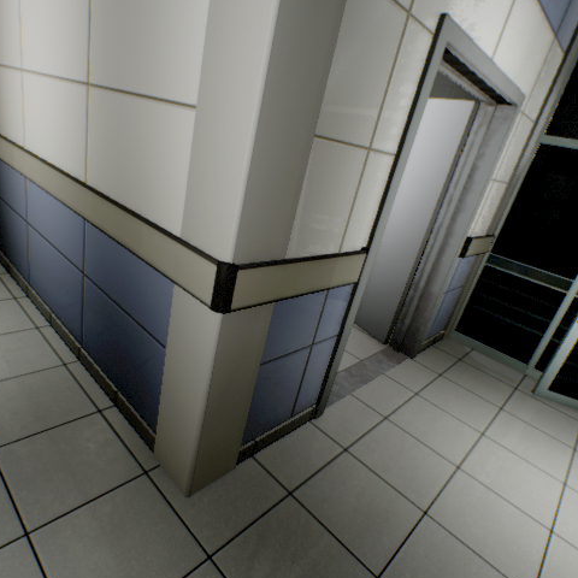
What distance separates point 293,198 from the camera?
142cm

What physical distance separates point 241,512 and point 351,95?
1.82 metres

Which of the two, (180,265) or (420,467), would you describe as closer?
(180,265)

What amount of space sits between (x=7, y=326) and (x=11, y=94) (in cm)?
161

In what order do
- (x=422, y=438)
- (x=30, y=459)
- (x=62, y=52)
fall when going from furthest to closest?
(x=422, y=438)
(x=62, y=52)
(x=30, y=459)

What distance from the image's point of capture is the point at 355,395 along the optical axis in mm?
2799

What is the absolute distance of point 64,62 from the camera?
199 cm

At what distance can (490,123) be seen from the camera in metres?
2.90

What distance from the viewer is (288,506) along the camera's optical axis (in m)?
1.82

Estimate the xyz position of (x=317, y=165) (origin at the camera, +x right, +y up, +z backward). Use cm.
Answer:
(10, 47, -149)

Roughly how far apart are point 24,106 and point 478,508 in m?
3.66

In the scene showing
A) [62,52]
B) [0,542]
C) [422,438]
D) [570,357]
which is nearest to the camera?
[0,542]

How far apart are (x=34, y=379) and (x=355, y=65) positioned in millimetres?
2305

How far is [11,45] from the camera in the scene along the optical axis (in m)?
2.48

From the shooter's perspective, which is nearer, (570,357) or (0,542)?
(0,542)

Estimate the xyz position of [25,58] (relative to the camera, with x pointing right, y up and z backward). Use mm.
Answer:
(-1638, 1429, -2344)

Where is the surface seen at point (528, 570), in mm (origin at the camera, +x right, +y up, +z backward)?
(1111, -1314, -1829)

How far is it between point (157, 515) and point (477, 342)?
11.5ft

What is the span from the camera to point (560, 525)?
2.13 metres

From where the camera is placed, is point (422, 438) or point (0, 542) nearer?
point (0, 542)

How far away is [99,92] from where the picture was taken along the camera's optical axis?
5.88ft

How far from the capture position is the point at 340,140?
1535 millimetres

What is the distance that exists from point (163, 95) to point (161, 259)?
2.05 ft
